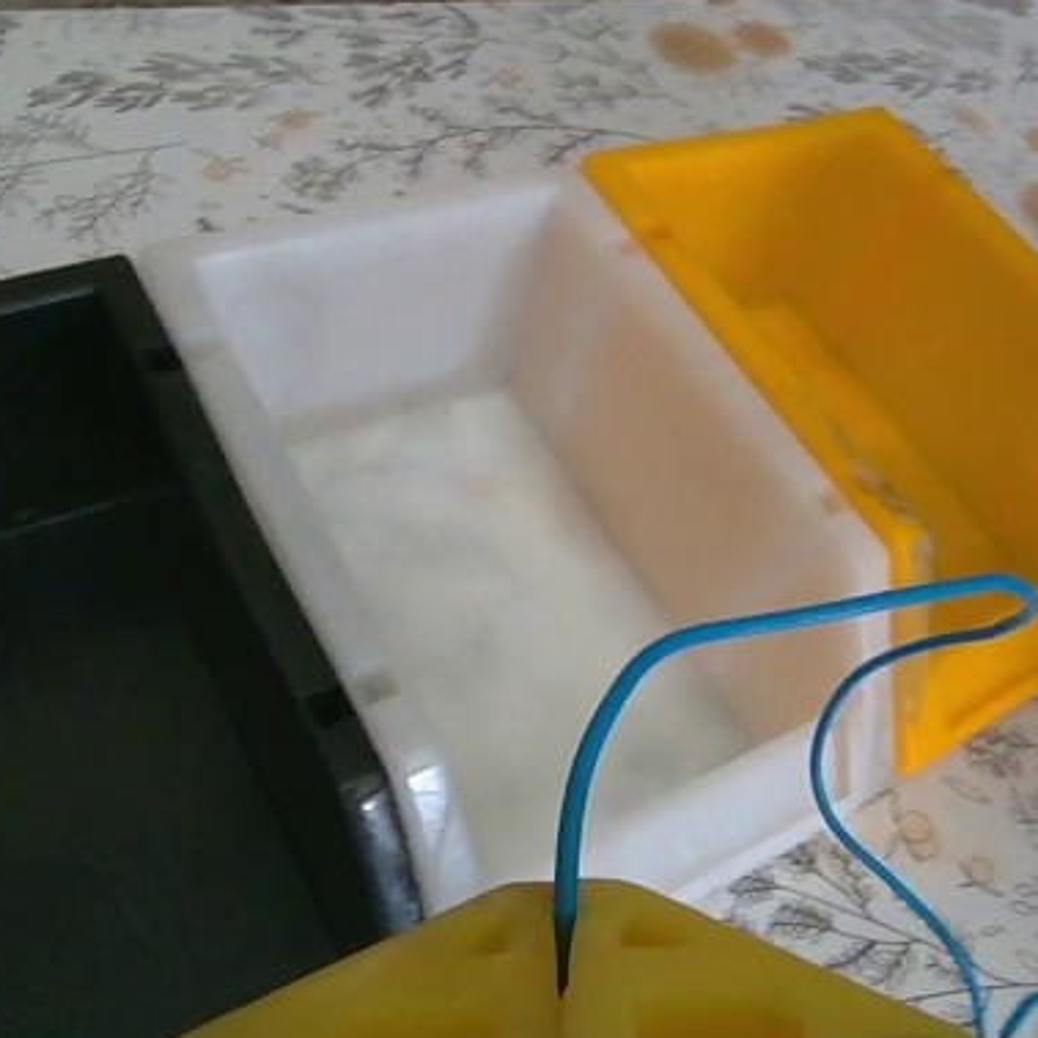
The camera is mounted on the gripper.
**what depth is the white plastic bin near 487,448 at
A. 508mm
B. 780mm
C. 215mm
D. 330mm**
D.

